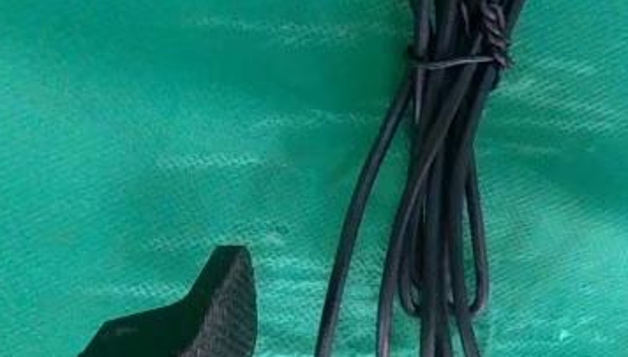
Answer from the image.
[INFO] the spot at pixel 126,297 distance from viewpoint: 0.174 metres
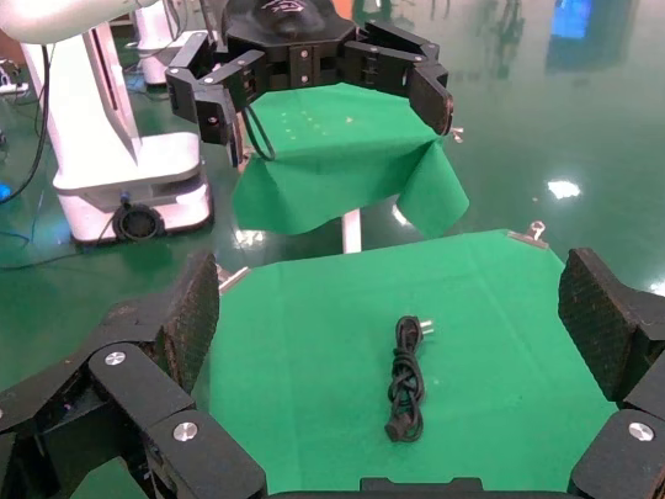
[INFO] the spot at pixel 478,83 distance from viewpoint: 3.378 metres
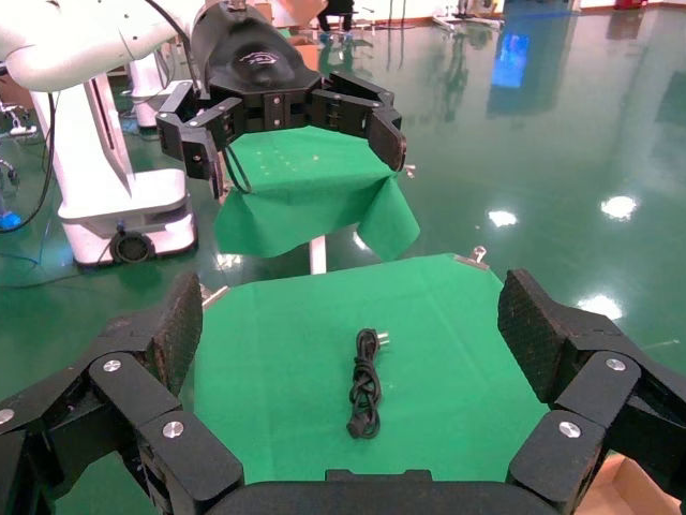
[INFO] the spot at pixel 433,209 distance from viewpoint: 2.474 metres
